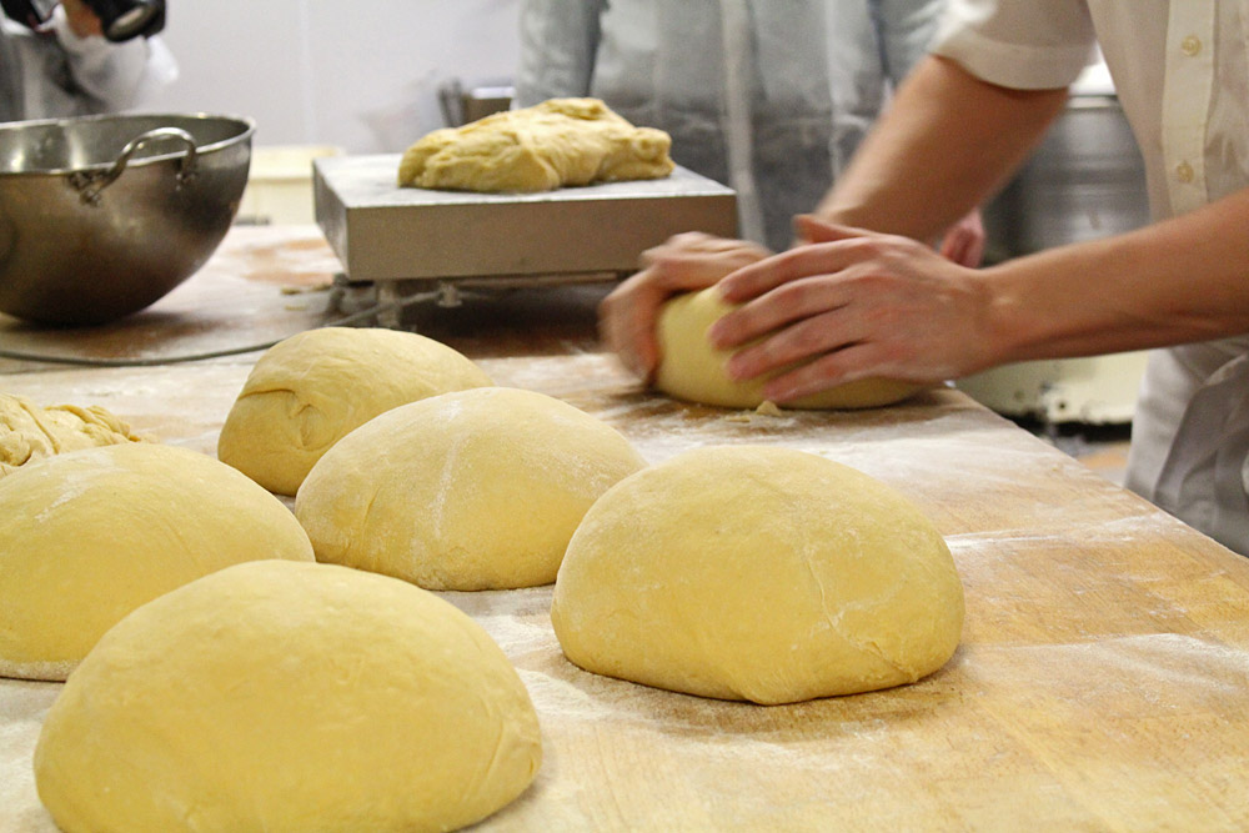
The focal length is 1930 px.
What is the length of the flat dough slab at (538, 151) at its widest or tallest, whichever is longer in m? 0.22
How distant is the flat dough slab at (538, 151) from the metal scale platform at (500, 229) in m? 0.07
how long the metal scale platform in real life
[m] 0.32
